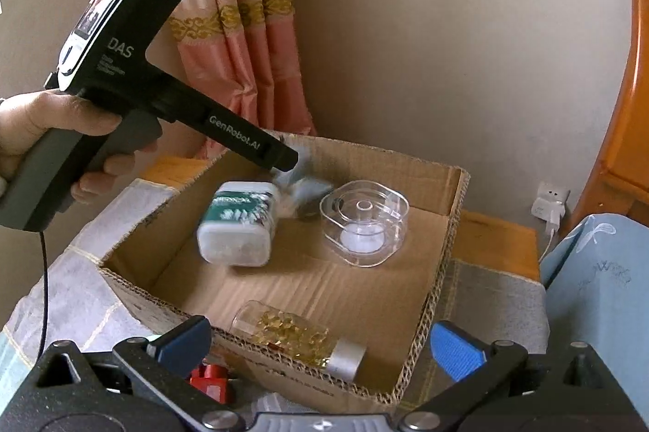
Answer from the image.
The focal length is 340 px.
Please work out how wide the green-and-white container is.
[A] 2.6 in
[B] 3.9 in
[A]
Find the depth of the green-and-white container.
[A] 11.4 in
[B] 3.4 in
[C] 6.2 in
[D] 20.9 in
[A]
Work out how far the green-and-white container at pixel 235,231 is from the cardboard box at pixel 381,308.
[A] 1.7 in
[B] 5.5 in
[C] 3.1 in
[B]
